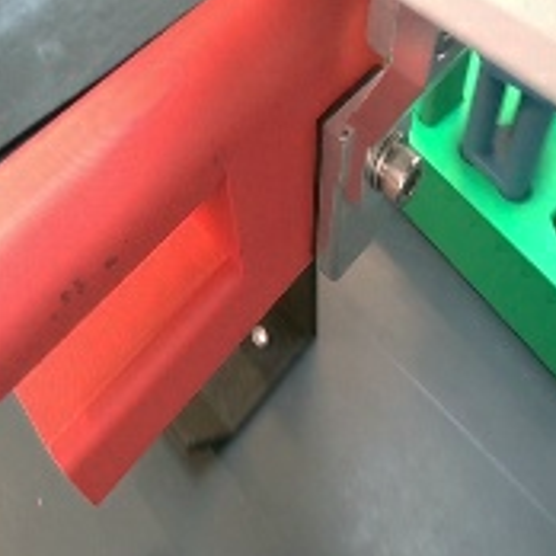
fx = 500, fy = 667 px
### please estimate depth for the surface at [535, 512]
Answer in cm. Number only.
27.4

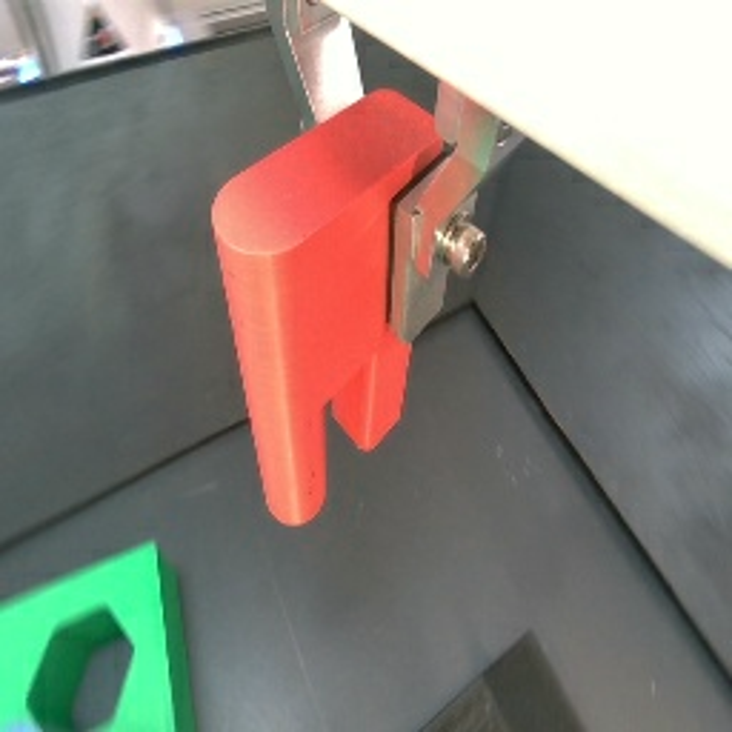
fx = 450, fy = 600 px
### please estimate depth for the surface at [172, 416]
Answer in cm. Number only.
34.2

